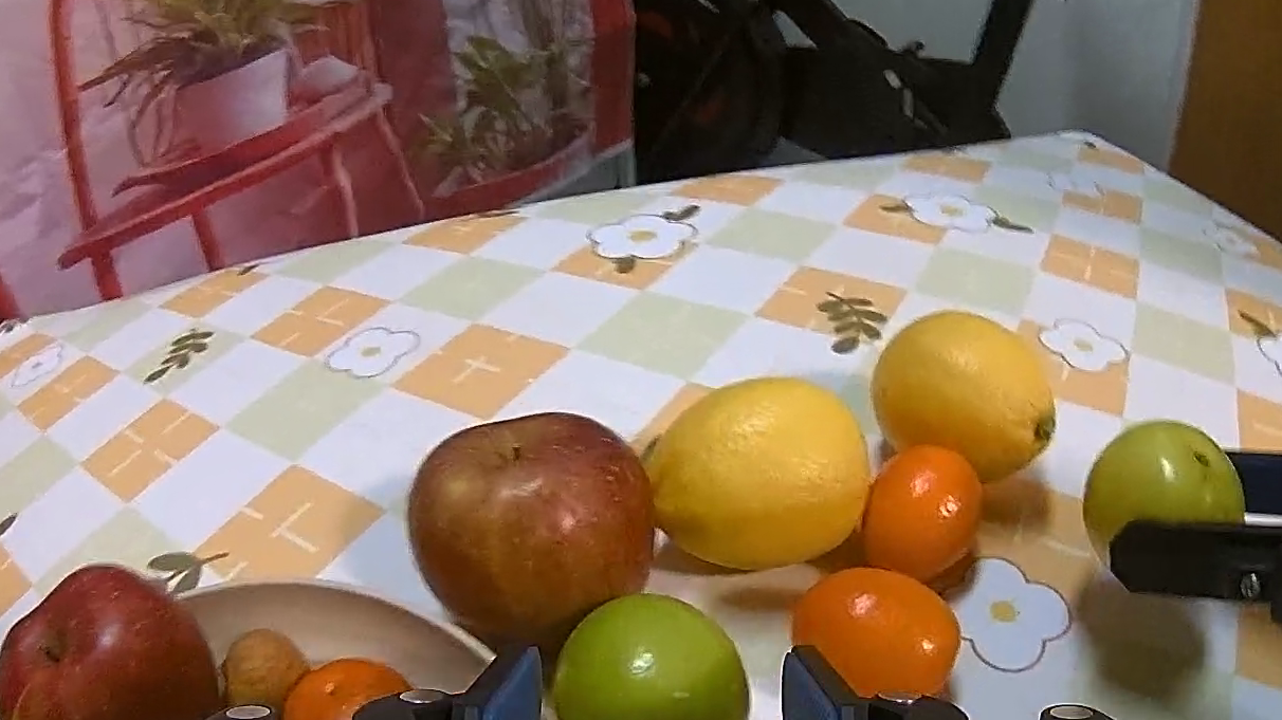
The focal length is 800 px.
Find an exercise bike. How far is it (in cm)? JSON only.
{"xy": [722, 87], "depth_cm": 127.9}
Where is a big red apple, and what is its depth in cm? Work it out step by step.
Pixel: (528, 516)
Opposite edges: (413, 552), (653, 509)
Size in pixels = √((653 - 413)² + (552 - 509)²) = 244 px
Real size ≈ 6.3 cm
Distance = focal length × real size / size in pixels = 800 × 6.3 / 244 = 20.7 cm
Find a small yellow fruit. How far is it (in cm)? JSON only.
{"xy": [957, 383], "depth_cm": 22.9}
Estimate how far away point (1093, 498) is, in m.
0.19
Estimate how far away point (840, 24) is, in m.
1.08
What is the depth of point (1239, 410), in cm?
28.1
